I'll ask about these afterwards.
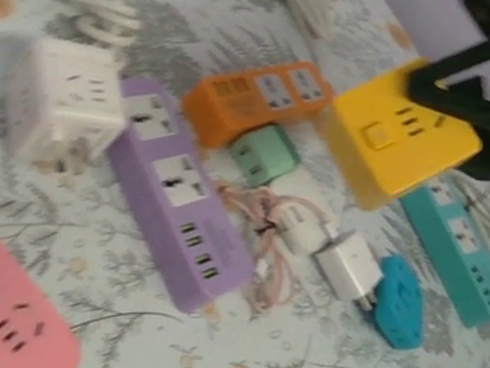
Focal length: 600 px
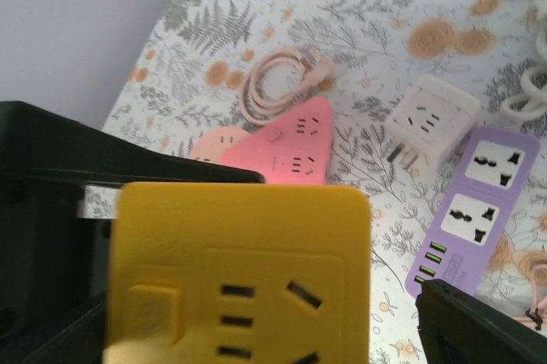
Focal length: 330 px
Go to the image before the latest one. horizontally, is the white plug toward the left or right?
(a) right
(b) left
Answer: (b) left
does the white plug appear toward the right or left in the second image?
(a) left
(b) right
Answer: (b) right
